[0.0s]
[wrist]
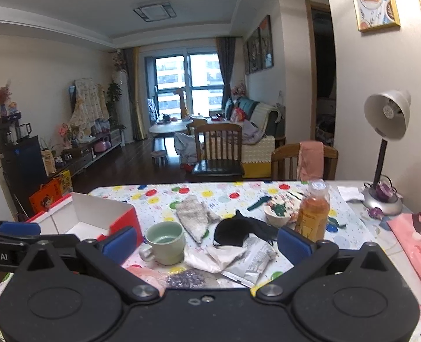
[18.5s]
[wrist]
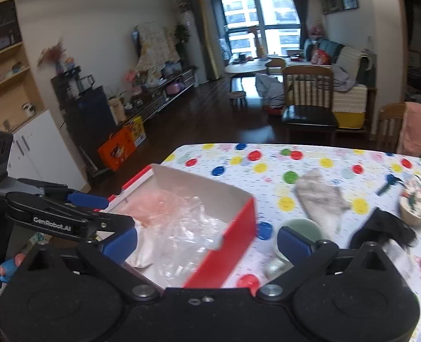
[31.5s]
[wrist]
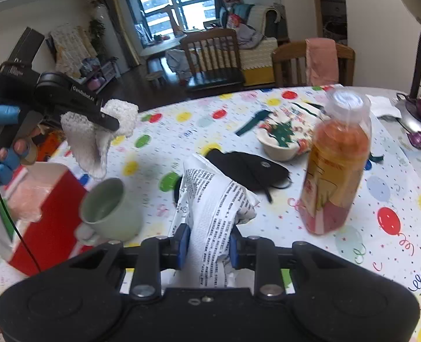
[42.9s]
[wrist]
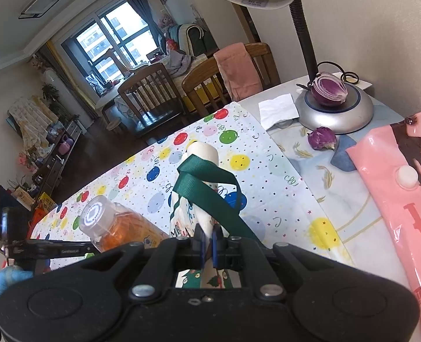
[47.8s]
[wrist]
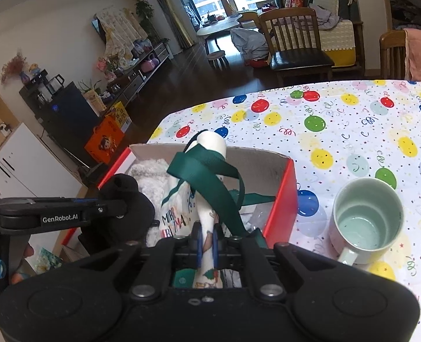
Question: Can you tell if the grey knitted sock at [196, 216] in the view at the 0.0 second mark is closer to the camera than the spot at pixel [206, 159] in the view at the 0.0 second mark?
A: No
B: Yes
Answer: B

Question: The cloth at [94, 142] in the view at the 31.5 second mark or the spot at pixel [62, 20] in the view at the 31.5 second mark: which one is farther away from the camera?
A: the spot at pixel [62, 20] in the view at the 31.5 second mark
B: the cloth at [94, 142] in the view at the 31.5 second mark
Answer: A

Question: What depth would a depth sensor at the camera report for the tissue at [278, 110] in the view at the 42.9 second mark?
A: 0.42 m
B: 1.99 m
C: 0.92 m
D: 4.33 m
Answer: A

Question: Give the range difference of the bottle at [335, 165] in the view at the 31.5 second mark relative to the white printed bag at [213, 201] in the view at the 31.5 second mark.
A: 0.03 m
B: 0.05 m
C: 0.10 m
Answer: B

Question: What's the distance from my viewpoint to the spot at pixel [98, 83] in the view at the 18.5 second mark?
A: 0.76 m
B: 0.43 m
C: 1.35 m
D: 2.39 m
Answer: D

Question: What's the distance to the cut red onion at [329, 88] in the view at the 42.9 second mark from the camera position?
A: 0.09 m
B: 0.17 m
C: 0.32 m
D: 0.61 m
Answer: C

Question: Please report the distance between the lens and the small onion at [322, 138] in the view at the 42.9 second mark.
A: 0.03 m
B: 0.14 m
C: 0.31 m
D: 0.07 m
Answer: C

